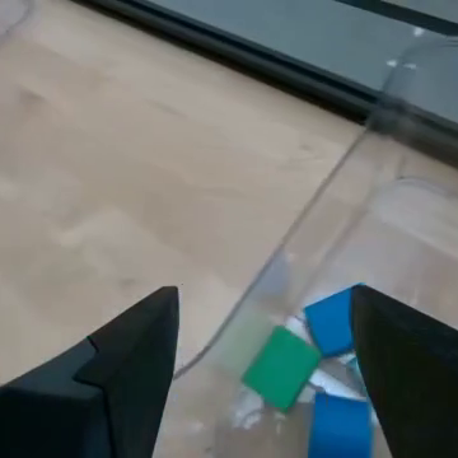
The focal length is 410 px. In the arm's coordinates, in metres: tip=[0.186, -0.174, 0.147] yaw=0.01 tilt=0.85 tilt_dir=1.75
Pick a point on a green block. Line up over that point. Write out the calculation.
Green block: pixel (288, 360)
Spot straight below the gripper: (295, 373)
Error right in the picture ≈ -0.004 m
Error up in the picture ≈ 0.007 m
Picture right, in the arm's axes = (cos(yaw), sin(yaw)) = (cos(0.01), sin(0.01)) = (1.000, 0.010)
Picture up, in the arm's axes = (-sin(yaw), cos(yaw)) = (-0.010, 1.000)
Move = error right × picture right + error up × picture up = -0.004 × (1.000, 0.010) + 0.007 × (-0.010, 1.000) = (-0.004, 0.007) m
Goal = tip + move = (0.186, -0.174) + (-0.004, 0.007) = (0.182, -0.167) m
Distance to move = √((-0.004)² + 0.007²) = 0.008 m
Lined up already (within 0.02 m)? 0.008 < 0.02, so yes
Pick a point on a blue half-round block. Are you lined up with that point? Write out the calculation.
Blue half-round block: pixel (327, 312)
Spot straight below the gripper: (295, 373)
Error right in the picture ≈ 0.020 m
Error up in the picture ≈ 0.033 m
Picture right, in the arm's axes = (cos(yaw), sin(yaw)) = (cos(0.01), sin(0.01)) = (1.000, 0.010)
Picture up, in the arm's axes = (-sin(yaw), cos(yaw)) = (-0.010, 1.000)
Move = error right × picture right + error up × picture up = 0.020 × (1.000, 0.010) + 0.033 × (-0.010, 1.000) = (0.020, 0.033) m
Goal = tip + move = (0.186, -0.174) + (0.020, 0.033) = (0.206, -0.141) m
Distance to move = √(0.020² + 0.033²) = 0.039 m
Lined up (within 0.02 m)? 0.039 ≥ 0.02, so no
